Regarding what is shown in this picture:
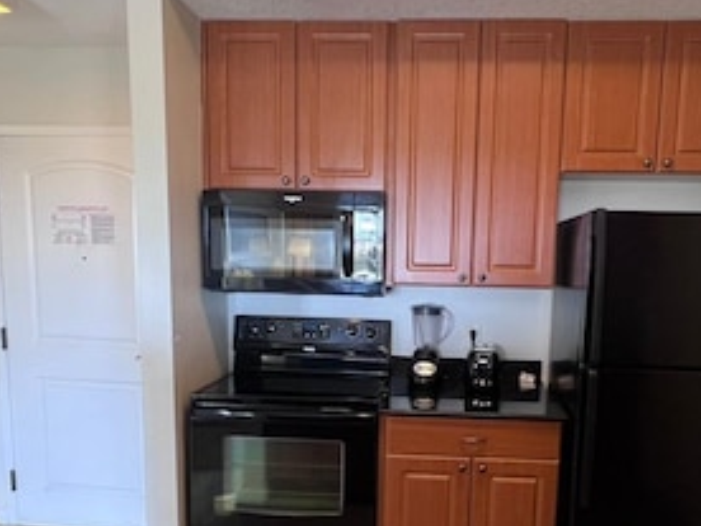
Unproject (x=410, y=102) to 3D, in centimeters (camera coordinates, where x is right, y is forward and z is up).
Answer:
(24, 260, 59)

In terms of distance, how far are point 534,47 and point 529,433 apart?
1.44m

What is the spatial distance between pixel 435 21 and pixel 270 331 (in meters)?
1.42

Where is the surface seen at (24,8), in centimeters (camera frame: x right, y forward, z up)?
(-122, 271, 93)

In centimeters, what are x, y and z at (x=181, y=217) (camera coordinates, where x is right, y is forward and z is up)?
(-60, 248, 15)

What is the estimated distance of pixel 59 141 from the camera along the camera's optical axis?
326cm

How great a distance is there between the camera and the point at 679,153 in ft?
8.09

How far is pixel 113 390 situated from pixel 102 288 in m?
0.49

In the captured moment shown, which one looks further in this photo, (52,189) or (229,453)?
(52,189)

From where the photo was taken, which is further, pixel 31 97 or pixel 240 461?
pixel 31 97

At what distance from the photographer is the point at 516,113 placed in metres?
2.56

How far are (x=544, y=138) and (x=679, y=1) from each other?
2.02 ft

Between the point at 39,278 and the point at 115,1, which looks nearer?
the point at 115,1

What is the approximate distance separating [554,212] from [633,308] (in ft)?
2.02

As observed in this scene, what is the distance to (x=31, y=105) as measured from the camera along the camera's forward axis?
3.28 metres

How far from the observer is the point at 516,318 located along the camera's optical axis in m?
2.85

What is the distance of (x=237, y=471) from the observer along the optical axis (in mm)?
2433

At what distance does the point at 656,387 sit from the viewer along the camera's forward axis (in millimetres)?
2041

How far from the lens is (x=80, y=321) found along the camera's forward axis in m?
3.25

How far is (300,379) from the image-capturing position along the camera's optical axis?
283 centimetres

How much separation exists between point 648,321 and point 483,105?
1044 mm
